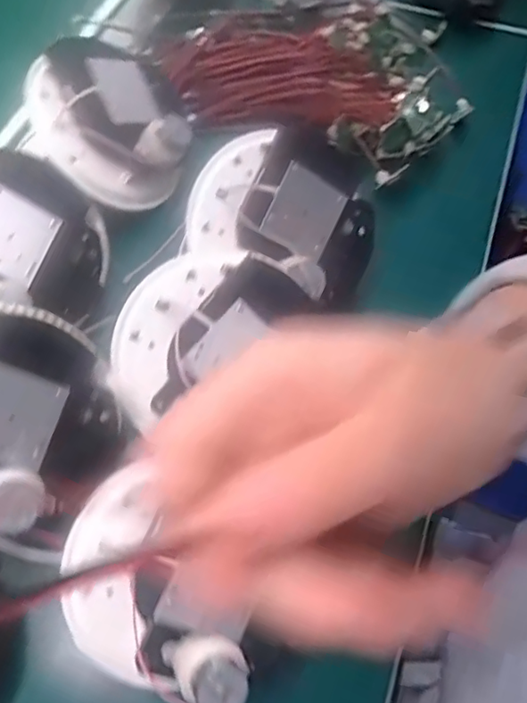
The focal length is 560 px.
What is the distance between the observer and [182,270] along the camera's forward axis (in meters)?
0.324

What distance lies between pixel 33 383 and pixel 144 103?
0.246 m

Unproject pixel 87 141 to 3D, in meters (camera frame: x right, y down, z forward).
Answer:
(-0.126, -0.146, 0.404)

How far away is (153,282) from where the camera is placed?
1.059 feet

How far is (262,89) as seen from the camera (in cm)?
49.7

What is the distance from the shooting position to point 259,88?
498mm

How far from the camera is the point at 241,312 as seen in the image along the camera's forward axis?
0.996ft

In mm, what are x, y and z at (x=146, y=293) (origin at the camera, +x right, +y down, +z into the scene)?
(-68, -32, 321)

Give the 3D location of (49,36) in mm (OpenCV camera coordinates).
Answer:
(-344, -493, 914)

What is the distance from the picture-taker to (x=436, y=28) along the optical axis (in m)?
0.572

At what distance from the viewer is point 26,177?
354mm

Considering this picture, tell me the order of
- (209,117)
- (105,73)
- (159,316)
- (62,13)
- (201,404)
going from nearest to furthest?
(201,404)
(159,316)
(105,73)
(209,117)
(62,13)

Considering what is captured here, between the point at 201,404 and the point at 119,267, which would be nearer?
the point at 201,404

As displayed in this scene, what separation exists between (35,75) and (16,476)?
0.302 metres

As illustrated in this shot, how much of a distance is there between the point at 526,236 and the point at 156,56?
632mm

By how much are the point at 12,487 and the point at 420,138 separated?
1.283 feet

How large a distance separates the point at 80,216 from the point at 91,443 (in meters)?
0.152

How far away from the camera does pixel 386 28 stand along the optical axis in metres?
0.521

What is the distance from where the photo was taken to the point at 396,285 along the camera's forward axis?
0.539 meters

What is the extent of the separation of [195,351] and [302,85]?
297mm

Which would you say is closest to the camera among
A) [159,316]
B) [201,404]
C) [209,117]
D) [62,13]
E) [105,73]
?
[201,404]

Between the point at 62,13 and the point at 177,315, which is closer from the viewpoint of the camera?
the point at 177,315

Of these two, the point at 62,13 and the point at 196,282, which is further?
the point at 62,13
